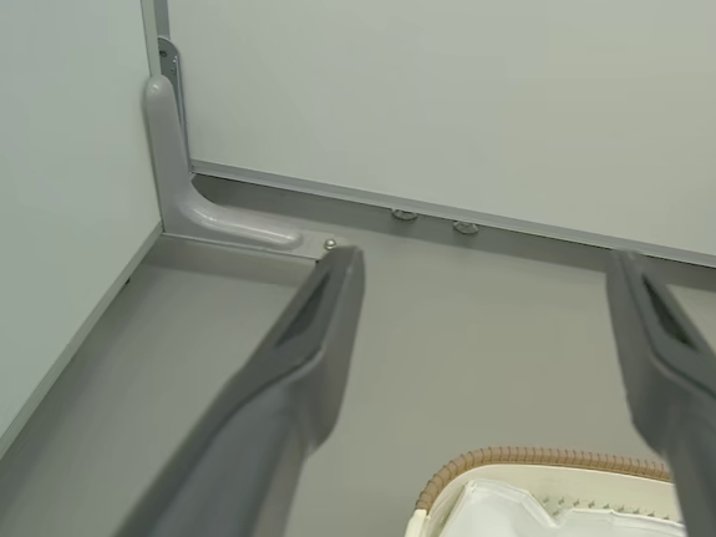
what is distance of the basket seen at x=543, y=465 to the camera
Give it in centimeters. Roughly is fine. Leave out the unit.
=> 46
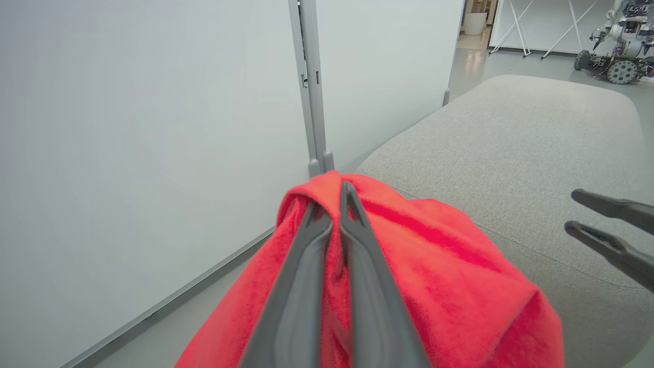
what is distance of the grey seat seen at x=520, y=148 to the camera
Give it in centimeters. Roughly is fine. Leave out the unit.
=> 54
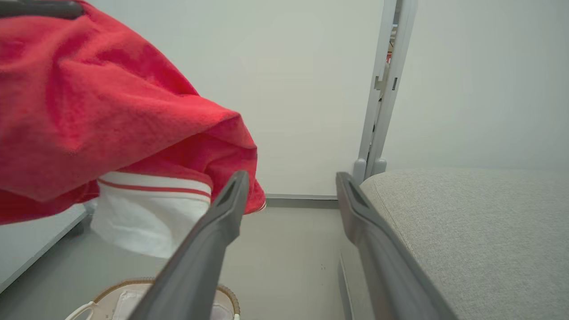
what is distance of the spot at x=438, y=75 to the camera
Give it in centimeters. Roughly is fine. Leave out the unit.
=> 62
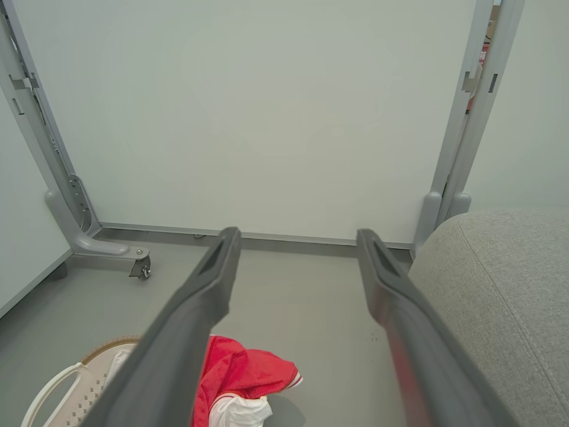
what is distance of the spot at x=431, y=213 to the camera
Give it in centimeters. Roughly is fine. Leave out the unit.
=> 71
